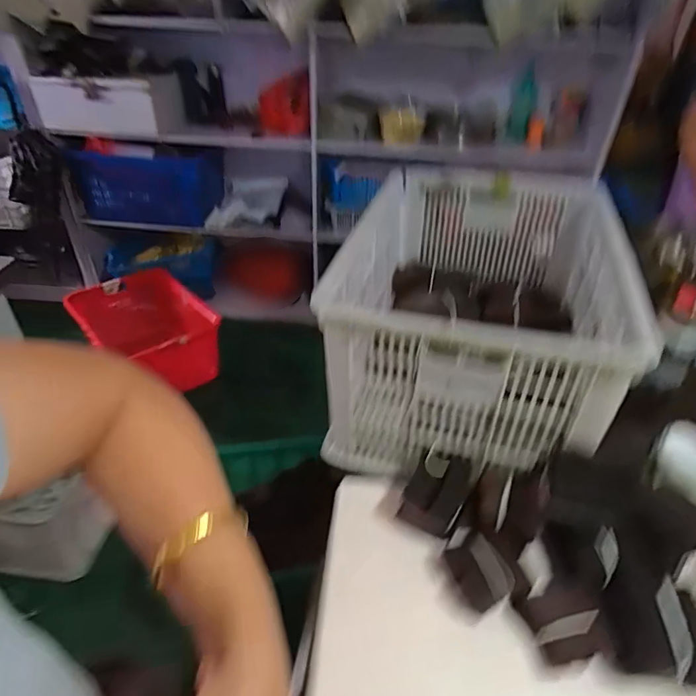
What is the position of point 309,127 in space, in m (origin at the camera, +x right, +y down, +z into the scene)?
(-0.169, -0.980, 2.061)

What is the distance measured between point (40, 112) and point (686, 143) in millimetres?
2503

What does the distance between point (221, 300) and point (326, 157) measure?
2.917ft

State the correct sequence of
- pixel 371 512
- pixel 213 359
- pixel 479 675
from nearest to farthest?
1. pixel 479 675
2. pixel 371 512
3. pixel 213 359

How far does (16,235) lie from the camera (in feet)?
7.357

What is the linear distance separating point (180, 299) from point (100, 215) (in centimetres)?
60.2

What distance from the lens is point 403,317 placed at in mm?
573

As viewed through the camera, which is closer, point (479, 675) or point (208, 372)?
point (479, 675)

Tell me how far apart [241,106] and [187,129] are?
0.906 ft

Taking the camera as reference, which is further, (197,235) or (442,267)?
(197,235)

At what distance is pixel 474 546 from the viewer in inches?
24.49

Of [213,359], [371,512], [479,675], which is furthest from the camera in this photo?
[213,359]

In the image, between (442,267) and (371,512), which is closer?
(371,512)

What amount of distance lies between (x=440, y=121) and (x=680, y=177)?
0.976 m

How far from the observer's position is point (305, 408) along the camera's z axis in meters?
2.445

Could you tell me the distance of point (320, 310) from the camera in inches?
23.98

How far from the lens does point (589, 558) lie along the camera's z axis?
0.588 m

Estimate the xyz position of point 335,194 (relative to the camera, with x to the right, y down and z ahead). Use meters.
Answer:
(-0.058, -0.689, 2.087)

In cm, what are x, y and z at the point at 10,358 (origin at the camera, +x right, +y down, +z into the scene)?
(-19.2, 0.6, 26.5)

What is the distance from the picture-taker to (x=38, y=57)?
202.1 cm

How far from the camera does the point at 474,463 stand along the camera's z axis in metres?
0.671

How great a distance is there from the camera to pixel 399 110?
2.114 meters

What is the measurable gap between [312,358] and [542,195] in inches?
60.86
